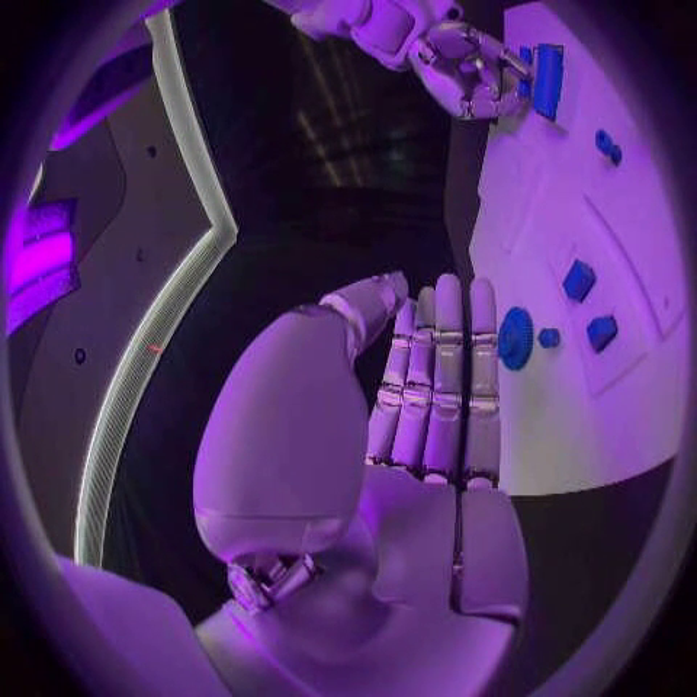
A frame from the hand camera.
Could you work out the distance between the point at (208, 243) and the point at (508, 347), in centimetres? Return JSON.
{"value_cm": 171.1}

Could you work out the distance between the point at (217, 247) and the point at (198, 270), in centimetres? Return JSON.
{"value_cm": 21.1}

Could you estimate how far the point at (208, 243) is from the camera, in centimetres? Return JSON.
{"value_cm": 117.5}

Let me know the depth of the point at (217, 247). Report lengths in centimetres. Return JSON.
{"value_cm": 123.0}

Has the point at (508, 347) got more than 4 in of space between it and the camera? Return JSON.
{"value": true}

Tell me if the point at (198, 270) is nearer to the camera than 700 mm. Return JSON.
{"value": false}

